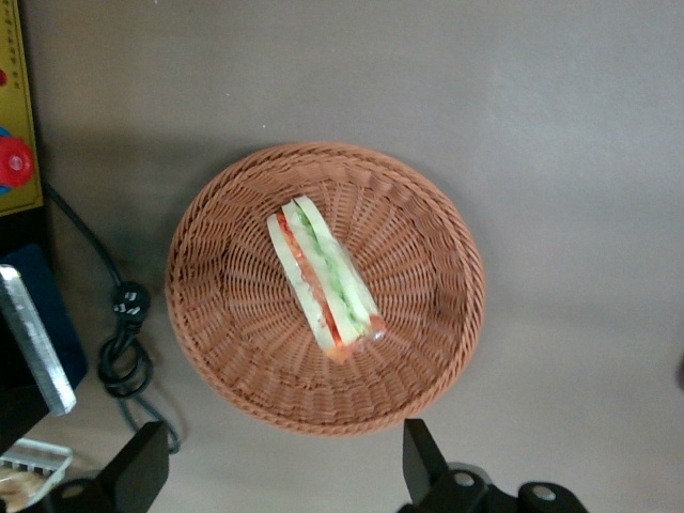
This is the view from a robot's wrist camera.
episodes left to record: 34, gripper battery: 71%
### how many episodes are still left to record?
34 episodes

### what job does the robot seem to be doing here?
moving a sandwich into or out of a basket

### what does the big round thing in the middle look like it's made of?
it looks like it's made of woven wicker.

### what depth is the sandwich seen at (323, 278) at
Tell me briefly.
Around 327 millimetres.

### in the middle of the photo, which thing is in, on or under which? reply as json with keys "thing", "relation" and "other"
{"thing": "sandwich", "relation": "in", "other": "round basket"}

